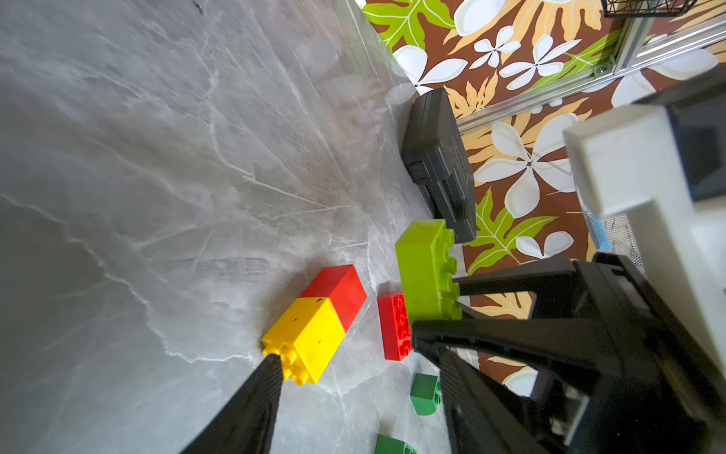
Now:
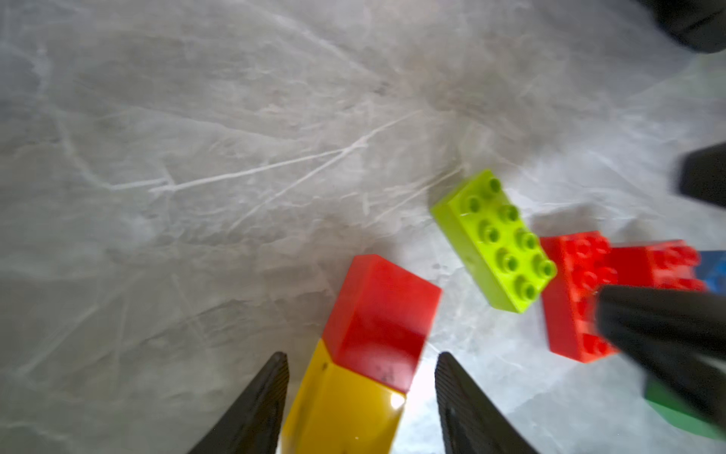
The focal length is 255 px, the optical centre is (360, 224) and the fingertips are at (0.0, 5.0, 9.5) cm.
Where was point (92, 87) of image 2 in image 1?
[233, 107]
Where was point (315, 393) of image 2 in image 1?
[314, 311]
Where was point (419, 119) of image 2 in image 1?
[357, 211]
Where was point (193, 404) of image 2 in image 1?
[226, 313]
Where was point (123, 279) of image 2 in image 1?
[215, 217]
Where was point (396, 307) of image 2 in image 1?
[352, 287]
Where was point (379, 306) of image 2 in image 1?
[346, 285]
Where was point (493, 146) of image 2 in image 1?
[379, 240]
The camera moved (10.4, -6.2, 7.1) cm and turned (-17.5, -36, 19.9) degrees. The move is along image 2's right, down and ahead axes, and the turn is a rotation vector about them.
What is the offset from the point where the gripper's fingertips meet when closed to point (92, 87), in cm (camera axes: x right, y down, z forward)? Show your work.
Match in image 1: (233, 107)
Lens distortion: small
Without the rotation = (233, 107) rotated by (17.5, 36, -19.9) degrees = (348, 50)
Shift in x = 348 − 92 = 256 px
Pixels from centre = 348 − 360 = -12 px
Depth = (focal length × move right − pixels from centre × move ahead) ÷ shift = (255 × 10.4 − (-12) × 7.1) ÷ 256 = (2652 − (-85.2)) ÷ 256 = 2737.2 ÷ 256 = 10.7 cm
Right of the camera ≈ -11.3 cm
Down from the camera ≈ -5.4 cm
From the fingertips = (right, down, depth) − fingertips = (-11.3, -5.4, 10.7) − (0.0, 5.0, 9.5) = (-11.3, -10.4, 1.2) cm
Between the fingers? no
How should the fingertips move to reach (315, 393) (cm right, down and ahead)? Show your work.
Match in image 1: (314, 311)
Lens distortion: small
Without the rotation = (314, 311) rotated by (17.5, 36, -19.9) degrees = (501, 215)
Shift in x = 501 − 315 = 186 px
Pixels from centre = 501 − 360 = 141 px
Depth = (focal length × move right − pixels from centre × move ahead) ÷ shift = (255 × 10.4 − 141 × 7.1) ÷ 186 = (2652 − 1001.1) ÷ 186 = 1650.9 ÷ 186 = 8.9 cm
Right of the camera ≈ -1.6 cm
Down from the camera ≈ 5.5 cm
From the fingertips = (right, down, depth) − fingertips = (-1.6, 5.5, 8.9) − (0.0, 5.0, 9.5) = (-1.6, 0.5, -0.6) cm
Between the fingers? yes
